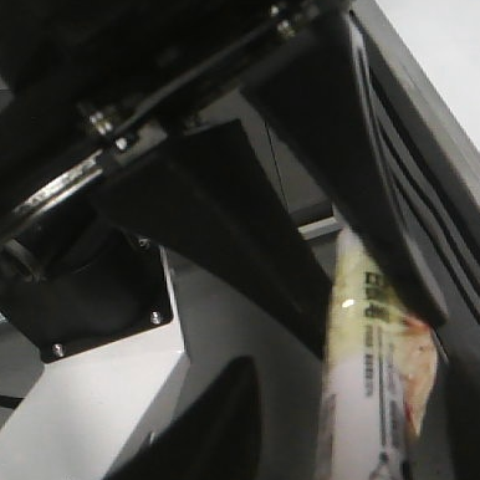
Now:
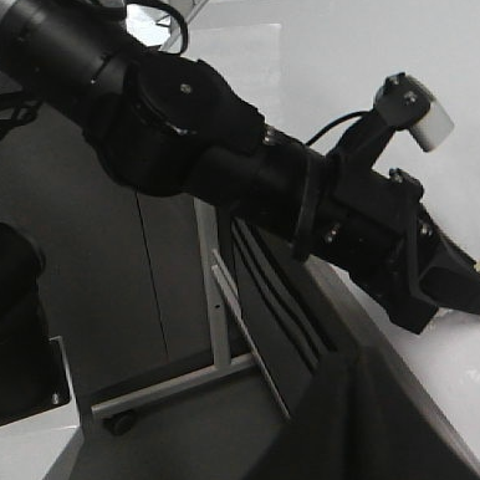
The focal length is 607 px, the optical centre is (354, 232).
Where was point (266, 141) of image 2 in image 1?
moved
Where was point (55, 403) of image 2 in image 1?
[155, 323]
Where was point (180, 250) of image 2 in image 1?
hidden
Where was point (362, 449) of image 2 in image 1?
on the gripper
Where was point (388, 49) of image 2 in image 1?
out of view
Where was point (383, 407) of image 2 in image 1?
on the gripper
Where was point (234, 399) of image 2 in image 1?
hidden
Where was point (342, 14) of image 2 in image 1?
out of view
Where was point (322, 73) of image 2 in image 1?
out of view
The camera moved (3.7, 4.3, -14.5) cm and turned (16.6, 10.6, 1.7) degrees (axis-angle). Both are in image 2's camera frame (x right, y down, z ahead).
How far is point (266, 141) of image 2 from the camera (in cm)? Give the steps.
Same point in image 1: it moved, so can't triangulate
Depth by eye ≈ 33.0 cm
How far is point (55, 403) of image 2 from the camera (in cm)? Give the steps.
Same point in image 1: (155, 323)
Lens distortion: small
With the camera's turn undone = (155, 323) rotated by (-16.6, -10.6, -1.7) degrees = (-1, 544)
Parallax in y = 544 - 403 = 141 px
Pixels from centre = 544 - 232 = 312 px
Depth = (focal length * move down - pixels from centre * move ahead) / parallax = (607 * 4.3 - 312 * (-14.5)) / 141 = (2610.1 - (-4524)) / 141 = 7134.1 / 141 = 50.6 cm
